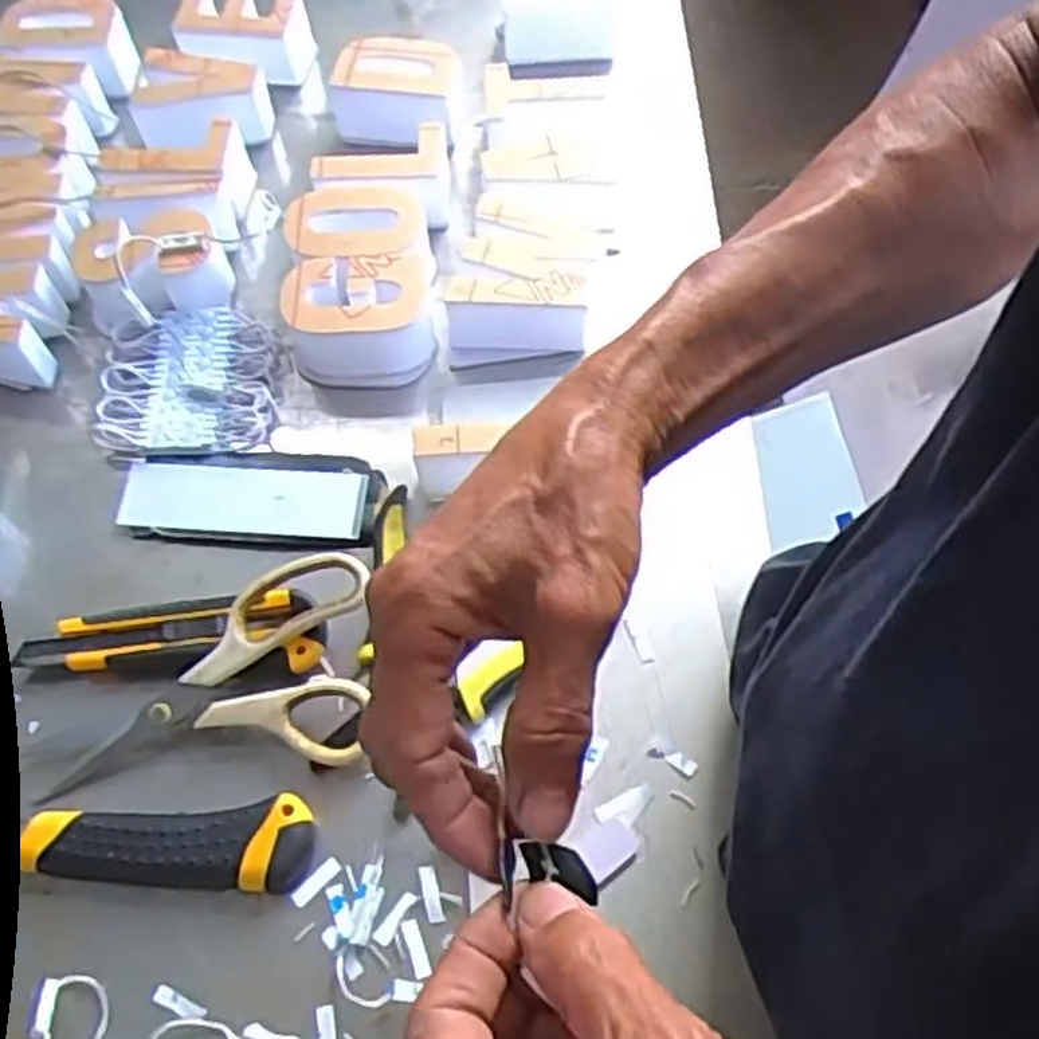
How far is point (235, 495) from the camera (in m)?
0.55
